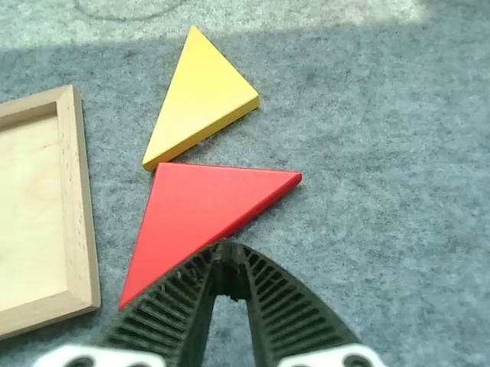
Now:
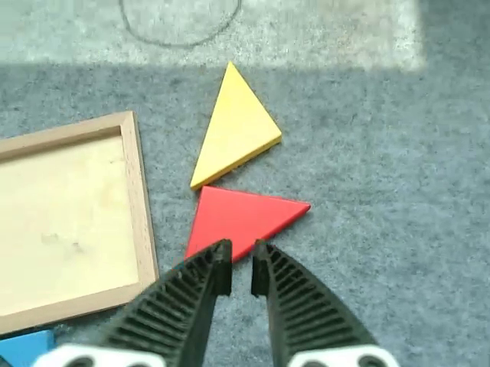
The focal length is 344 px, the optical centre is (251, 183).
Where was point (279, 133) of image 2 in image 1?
[256, 95]
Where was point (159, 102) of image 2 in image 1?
[109, 76]
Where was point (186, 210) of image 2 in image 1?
[139, 196]
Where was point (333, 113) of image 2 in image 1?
[322, 71]
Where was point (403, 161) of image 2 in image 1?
[417, 117]
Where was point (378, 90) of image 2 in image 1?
[374, 43]
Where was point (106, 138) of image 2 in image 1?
[39, 119]
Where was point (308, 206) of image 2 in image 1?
[299, 177]
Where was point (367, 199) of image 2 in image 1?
[375, 164]
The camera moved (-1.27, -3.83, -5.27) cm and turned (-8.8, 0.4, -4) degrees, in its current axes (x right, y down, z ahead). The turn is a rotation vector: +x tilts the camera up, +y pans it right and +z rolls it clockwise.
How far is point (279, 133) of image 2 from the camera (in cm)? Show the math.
In image 1: (256, 95)
Lens distortion: small
With the camera's turn undone = (256, 95) rotated by (8.8, -0.4, 4) degrees = (262, 37)
Disparity in y = 37 − 133 = -96 px
Pixels from centre = 37 − 183 = -146 px
Depth = (focal length × move down − pixels from centre × move ahead) / disparity = (344 × (-3.83) − (-146) × (-5.27)) / (-96) = (-1317.52 − 769.42) / (-96) = -2086.94 / (-96) = 21.7 cm
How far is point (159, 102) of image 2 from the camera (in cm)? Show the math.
In image 1: (109, 76)
Lens distortion: small
With the camera's turn undone = (109, 76) rotated by (8.8, -0.4, 4) degrees = (107, 4)
Disparity in y = 4 − 102 = -98 px
Pixels from centre = 4 − 183 = -179 px
Depth = (focal length × move down − pixels from centre × move ahead) / disparity = (344 × (-3.83) − (-179) × (-5.27)) / (-98) = (-1317.52 − 943.33) / (-98) = -2260.85 / (-98) = 23.1 cm
